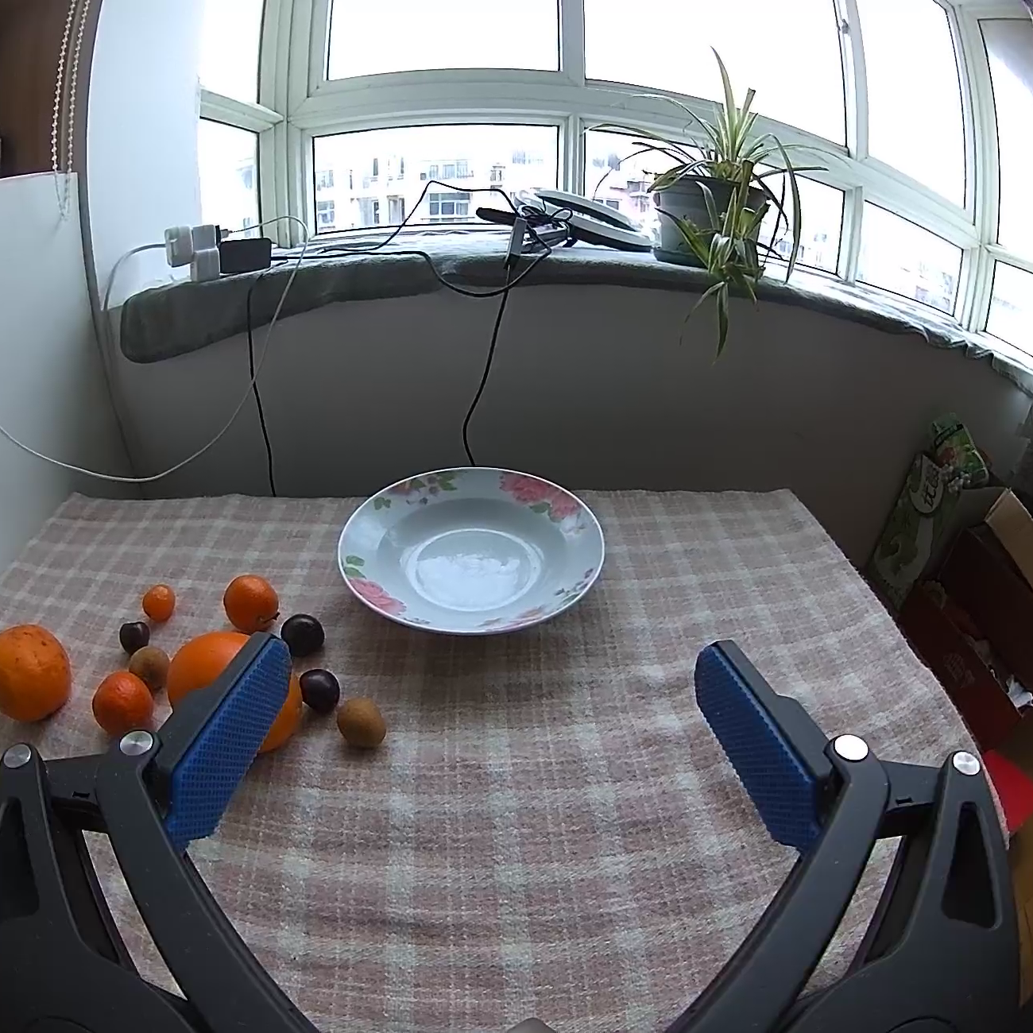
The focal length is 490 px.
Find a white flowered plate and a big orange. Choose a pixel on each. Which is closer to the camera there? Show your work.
White flowered plate: pixel (474, 550), depth ≈ 35.9 cm
Big orange: pixel (200, 661), depth ≈ 20.1 cm
Depths: 20.1 < 35.9
Answer: big orange
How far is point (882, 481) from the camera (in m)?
0.591
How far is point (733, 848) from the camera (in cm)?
16.7
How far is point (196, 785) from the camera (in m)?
0.061
